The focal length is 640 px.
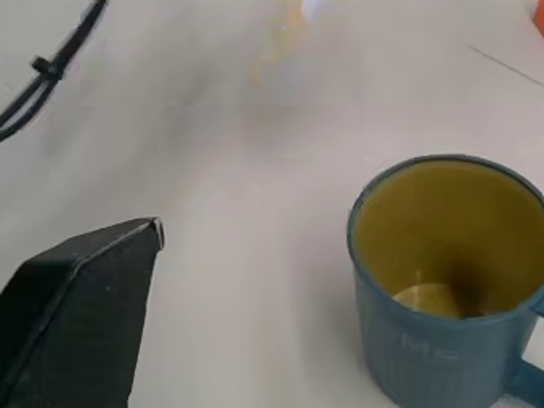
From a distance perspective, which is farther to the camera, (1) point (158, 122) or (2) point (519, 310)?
(1) point (158, 122)

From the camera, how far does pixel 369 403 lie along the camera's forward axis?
11.12 inches

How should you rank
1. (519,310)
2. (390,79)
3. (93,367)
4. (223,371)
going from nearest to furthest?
(93,367)
(519,310)
(223,371)
(390,79)

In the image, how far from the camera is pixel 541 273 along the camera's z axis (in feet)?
0.739

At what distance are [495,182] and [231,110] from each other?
224 mm

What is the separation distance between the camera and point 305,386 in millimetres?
293

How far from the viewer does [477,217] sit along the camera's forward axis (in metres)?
0.258

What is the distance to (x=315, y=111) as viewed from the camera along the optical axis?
0.413 metres

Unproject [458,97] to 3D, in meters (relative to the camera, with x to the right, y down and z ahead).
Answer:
(0.123, -0.071, 0.405)

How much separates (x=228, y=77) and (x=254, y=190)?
111 mm

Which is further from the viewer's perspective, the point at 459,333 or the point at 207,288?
the point at 207,288

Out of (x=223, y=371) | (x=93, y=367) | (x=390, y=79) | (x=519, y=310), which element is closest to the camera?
(x=93, y=367)

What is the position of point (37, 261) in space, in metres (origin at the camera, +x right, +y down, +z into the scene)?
(-0.030, 0.007, 0.086)

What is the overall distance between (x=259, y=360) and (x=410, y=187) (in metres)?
0.114

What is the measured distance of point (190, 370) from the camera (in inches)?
12.15

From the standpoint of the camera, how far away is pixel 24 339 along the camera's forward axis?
0.222ft

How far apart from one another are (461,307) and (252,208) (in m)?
0.135

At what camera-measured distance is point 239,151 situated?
400 millimetres

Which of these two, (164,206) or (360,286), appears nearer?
(360,286)

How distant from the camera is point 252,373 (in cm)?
30.2

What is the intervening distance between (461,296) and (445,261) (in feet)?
0.063

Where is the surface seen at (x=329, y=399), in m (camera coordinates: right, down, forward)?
(0.026, 0.088, 0.288)

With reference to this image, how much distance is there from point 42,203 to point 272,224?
14.2 cm
